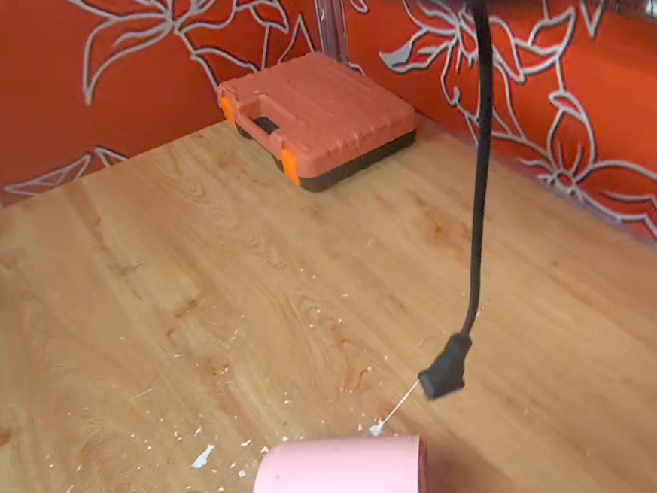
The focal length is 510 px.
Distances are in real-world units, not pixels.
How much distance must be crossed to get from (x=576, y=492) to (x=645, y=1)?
34.4cm

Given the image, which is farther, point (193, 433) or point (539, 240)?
point (539, 240)

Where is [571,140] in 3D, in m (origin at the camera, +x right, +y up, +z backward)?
(0.311, 0.128, -0.593)

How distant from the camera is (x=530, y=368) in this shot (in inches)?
17.43

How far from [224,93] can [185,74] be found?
0.083 m

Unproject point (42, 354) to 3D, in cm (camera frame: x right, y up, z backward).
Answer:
(-26.2, -9.5, -56.7)

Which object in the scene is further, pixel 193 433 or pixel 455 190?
pixel 455 190

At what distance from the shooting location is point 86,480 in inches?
18.09

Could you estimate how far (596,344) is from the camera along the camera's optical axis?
17.57 inches

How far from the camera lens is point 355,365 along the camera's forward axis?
1.590 ft

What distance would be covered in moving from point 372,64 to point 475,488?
27.67 inches

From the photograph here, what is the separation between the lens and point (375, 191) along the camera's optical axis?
674mm

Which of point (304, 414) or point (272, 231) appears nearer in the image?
point (304, 414)

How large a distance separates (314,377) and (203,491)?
11.8cm

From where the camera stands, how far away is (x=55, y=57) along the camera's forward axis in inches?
29.88

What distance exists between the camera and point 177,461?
0.455m

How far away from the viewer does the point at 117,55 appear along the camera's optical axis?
2.605ft
